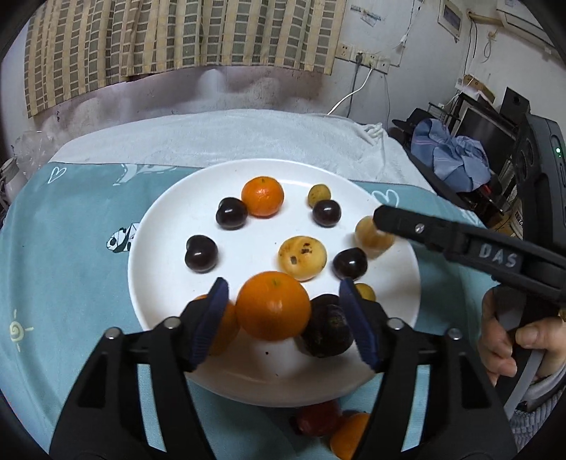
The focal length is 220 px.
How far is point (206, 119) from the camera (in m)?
0.412
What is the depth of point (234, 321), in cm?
12.5
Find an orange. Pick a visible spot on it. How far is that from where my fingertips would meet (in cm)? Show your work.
Where the fingertips would meet: at (282, 281), depth ≈ 13.1 cm
Orange: at (272, 305), depth ≈ 11.2 cm
Ahead = object depth − fingertip depth = 11.2 − 13.1 = -1.9 cm
Right of the fingertips ≈ -0.5 cm
Down from the fingertips ≈ 0.9 cm
Total distance = √(ahead² + right² + down²) = √((-1.9)² + (-0.5)² + 0.9²) = 2.2 cm
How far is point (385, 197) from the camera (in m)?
0.280
